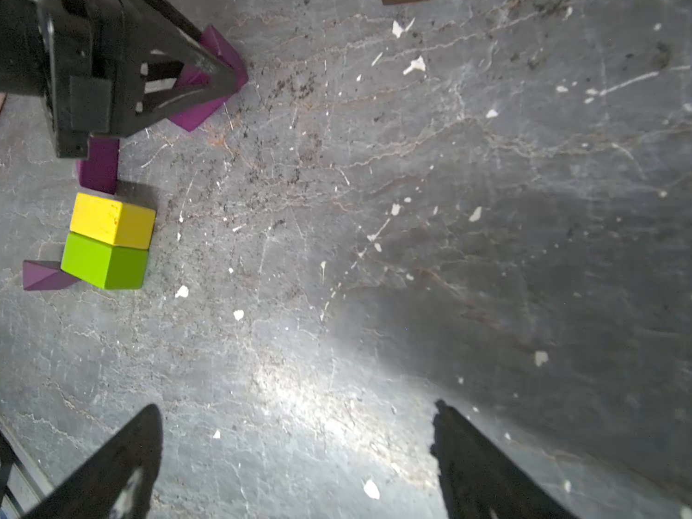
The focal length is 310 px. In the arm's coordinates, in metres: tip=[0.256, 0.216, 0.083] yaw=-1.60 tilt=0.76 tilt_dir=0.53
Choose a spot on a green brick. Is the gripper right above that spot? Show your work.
Green brick: pixel (111, 267)
Where the gripper would land: (370, 369)
Error right in the picture ≈ -0.176 m
Error up in the picture ≈ 0.052 m
Picture right, in the arm's axes = (cos(yaw), sin(yaw)) = (cos(-1.60), sin(-1.60)) = (-0.029, -1.000)
Picture up, in the arm's axes = (-sin(yaw), cos(yaw)) = (1.000, -0.029)
Move = error right × picture right + error up × picture up = -0.176 × (-0.029, -1.000) + 0.052 × (1.000, -0.029) = (0.057, 0.174) m
Target = tip + move = (0.256, 0.216) + (0.057, 0.174) = (0.313, 0.390) m
Length of the move = √(0.057² + 0.174²) = 0.183 m
Lined up (within 0.02 m)? 0.183 ≥ 0.02, so no
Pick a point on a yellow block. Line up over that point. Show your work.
Yellow block: pixel (114, 223)
Where the gripper would land: (370, 369)
Error right in the picture ≈ -0.171 m
Error up in the picture ≈ 0.081 m
Picture right, in the arm's axes = (cos(yaw), sin(yaw)) = (cos(-1.60), sin(-1.60)) = (-0.029, -1.000)
Picture up, in the arm's axes = (-sin(yaw), cos(yaw)) = (1.000, -0.029)
Move = error right × picture right + error up × picture up = -0.171 × (-0.029, -1.000) + 0.081 × (1.000, -0.029) = (0.086, 0.169) m
Target = tip + move = (0.256, 0.216) + (0.086, 0.169) = (0.342, 0.385) m
Length of the move = √(0.086² + 0.169²) = 0.190 m
Lined up already (within 0.02 m)? 0.190 ≥ 0.02, so no
